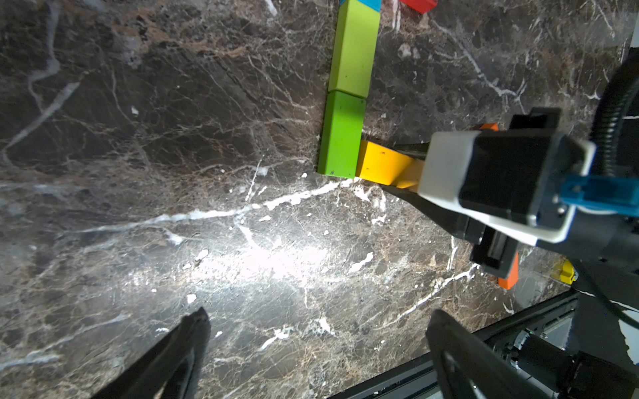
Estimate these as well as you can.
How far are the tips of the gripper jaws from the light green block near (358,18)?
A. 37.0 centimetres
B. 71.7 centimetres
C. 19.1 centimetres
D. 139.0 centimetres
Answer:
C.
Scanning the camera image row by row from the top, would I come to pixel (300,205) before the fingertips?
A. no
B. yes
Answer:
B.
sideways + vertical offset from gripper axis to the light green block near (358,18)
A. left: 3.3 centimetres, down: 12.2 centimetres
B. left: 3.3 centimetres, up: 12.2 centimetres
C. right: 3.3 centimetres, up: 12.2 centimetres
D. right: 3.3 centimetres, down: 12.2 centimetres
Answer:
C.
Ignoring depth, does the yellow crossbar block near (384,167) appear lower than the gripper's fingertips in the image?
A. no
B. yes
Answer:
A.
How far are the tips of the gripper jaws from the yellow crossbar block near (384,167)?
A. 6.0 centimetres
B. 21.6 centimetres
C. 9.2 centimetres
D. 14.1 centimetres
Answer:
D.
